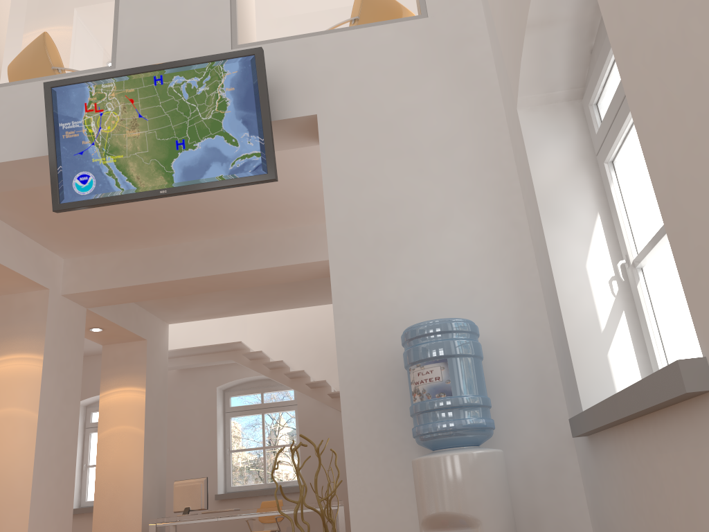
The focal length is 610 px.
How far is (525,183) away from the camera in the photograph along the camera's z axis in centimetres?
332

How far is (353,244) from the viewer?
3.47m

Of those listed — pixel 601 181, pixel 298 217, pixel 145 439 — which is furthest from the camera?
pixel 145 439

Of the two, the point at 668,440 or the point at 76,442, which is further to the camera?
the point at 76,442

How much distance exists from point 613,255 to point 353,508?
1.76 metres

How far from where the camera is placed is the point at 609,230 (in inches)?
118

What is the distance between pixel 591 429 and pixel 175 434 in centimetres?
847

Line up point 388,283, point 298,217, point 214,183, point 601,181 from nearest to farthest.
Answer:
point 601,181 → point 388,283 → point 214,183 → point 298,217

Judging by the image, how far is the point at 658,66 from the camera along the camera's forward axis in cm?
154

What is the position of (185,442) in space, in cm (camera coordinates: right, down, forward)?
(-265, 277, 963)

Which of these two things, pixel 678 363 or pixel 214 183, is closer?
pixel 678 363

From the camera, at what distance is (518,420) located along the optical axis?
3036 millimetres

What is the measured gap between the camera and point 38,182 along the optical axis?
4.25 meters

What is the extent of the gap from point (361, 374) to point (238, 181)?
1347mm

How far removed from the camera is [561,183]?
10.2 feet

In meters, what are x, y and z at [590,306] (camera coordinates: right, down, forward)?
(1.11, 0.19, 2.88)

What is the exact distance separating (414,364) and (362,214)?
1.05 metres

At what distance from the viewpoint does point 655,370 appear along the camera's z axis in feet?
8.81

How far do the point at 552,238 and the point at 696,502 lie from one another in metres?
1.57

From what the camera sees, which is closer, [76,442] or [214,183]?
[214,183]

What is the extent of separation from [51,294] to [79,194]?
2919 mm

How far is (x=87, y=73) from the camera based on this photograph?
416cm

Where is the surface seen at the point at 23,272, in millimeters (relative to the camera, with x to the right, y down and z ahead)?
(-3118, 62, 5792)
